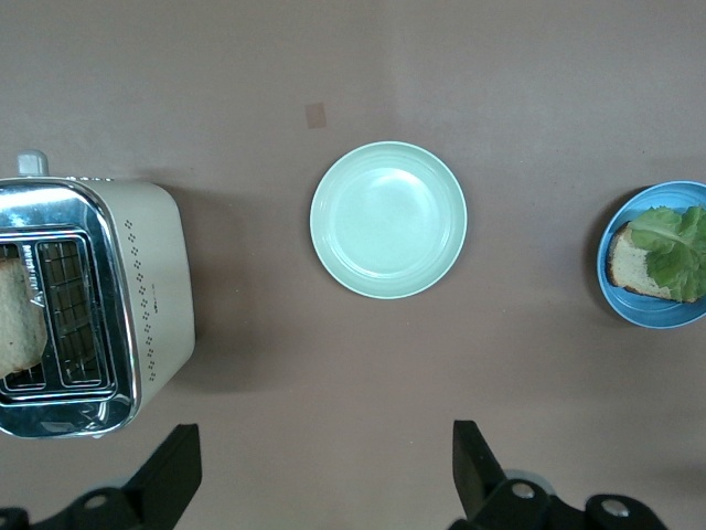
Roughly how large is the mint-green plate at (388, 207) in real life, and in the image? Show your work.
Actual span ≈ 20.0 cm
Edge pixels: (388, 141), (388, 298)
Span in the image = 298 − 141 = 157 px
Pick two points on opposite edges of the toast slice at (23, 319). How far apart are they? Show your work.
Actual span ≈ 9.8 cm
Edge pixels: (23, 265), (23, 369)
Span in the image = 369 − 265 = 104 px
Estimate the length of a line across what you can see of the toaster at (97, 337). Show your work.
Actual span ≈ 24.9 cm
Edge pixels: (97, 179), (97, 435)
Span in the image = 435 − 179 = 256 px
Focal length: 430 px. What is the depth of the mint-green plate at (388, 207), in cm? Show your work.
Distance from the camera = focal length × actual span / span in the image = 430 × 20.0 / 157 = 54.8 cm
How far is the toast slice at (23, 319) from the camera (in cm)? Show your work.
Distance from the camera = focal length × actual span / span in the image = 430 × 9.8 / 104 = 40.5 cm
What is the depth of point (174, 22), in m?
0.512
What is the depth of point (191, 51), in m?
0.518
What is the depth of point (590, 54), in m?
0.532
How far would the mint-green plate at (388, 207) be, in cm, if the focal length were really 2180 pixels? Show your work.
Distance from the camera = focal length × actual span / span in the image = 2180 × 20.0 / 157 = 277.7 cm
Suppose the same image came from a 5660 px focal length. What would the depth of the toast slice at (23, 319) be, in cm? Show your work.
Distance from the camera = focal length × actual span / span in the image = 5660 × 9.8 / 104 = 533.3 cm
